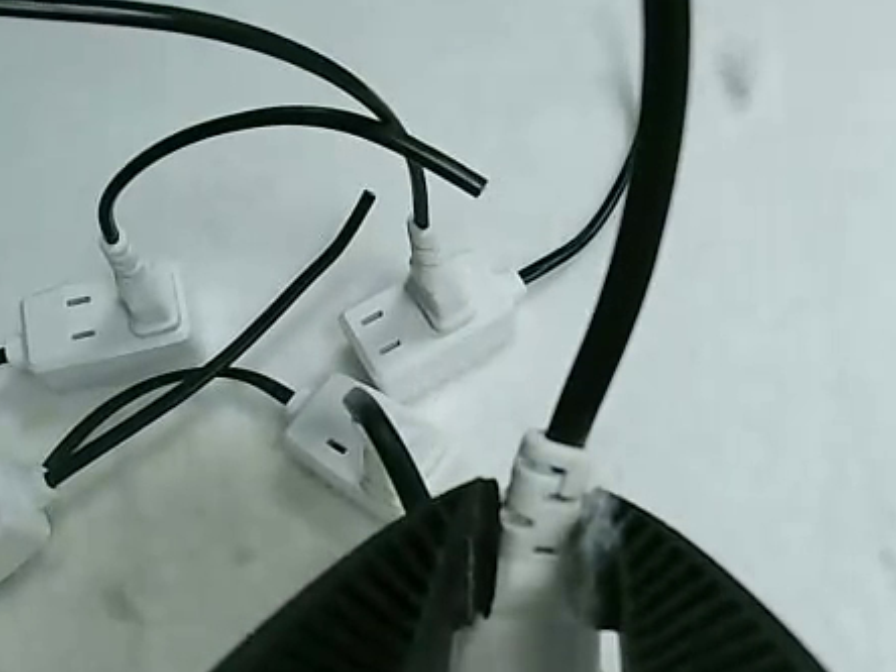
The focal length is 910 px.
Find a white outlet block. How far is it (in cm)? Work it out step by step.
Location: (79, 342)
Opposite edges: (98, 280), (111, 382)
Size in pixels = sqrt((111 - 98)^2 + (382 - 280)^2) = 103 px
Actual size: about 3.1 cm
Distance from the camera = focal length * actual size / size in pixels = 910 * 3.1 / 103 = 27.4 cm
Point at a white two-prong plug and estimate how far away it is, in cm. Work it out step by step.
Location: (432, 327)
Opposite edges: (383, 387), (477, 257)
Size in pixels = sqrt((477 - 383)^2 + (387 - 257)^2) = 160 px
Actual size: about 5.1 cm
Distance from the camera = focal length * actual size / size in pixels = 910 * 5.1 / 160 = 29.0 cm
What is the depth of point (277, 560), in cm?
26.5
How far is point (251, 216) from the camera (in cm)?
31.3
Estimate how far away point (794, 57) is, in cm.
32.8
